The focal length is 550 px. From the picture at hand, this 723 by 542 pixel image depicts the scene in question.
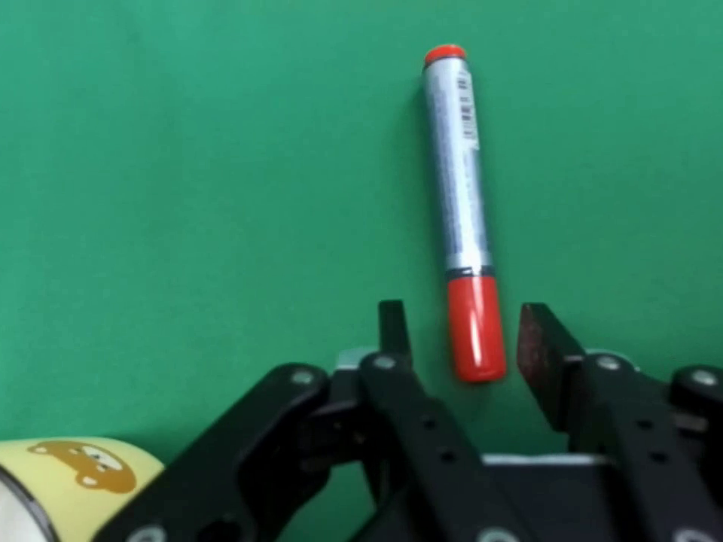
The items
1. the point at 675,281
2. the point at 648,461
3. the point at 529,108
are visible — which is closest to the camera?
the point at 648,461

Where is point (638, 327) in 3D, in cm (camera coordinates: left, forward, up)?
(-10.4, 20.6, -2.1)

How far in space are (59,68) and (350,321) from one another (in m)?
0.182

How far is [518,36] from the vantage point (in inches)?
9.34

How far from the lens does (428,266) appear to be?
8.66 inches

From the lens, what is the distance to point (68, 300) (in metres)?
0.234

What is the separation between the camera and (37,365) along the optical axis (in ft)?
0.754

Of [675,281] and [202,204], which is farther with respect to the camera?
[202,204]

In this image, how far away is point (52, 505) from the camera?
0.453ft

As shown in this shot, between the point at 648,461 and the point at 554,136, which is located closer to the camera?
the point at 648,461

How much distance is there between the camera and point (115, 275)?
9.22 inches

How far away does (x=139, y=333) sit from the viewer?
0.747 ft

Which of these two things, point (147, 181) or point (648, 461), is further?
point (147, 181)

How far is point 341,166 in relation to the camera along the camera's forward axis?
0.233m

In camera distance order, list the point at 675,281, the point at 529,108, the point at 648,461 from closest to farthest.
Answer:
the point at 648,461, the point at 675,281, the point at 529,108

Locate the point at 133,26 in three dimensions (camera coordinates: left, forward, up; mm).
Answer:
(106, 260, 114)

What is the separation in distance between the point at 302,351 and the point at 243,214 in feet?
0.208

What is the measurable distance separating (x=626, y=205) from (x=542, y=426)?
0.092 meters

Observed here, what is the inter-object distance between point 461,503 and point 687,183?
193 mm

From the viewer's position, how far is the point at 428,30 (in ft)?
0.796

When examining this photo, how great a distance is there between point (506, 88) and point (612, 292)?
9.5 centimetres

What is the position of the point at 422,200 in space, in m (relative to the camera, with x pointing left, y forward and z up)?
(-0.025, 0.226, 0.029)

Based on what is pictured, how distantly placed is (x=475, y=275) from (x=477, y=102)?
78mm
